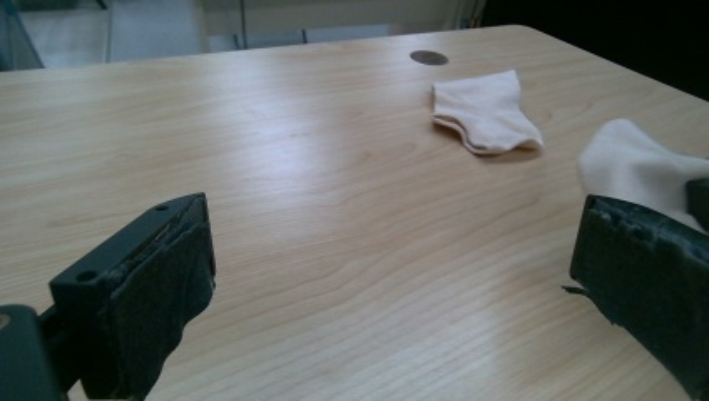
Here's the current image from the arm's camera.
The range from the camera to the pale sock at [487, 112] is 0.331 meters.
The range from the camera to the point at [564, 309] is 0.196 meters.
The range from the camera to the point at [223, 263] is 0.202 meters.
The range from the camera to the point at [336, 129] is 0.316 meters.
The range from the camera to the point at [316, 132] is 0.309 meters.
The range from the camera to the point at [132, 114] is 0.309 meters.
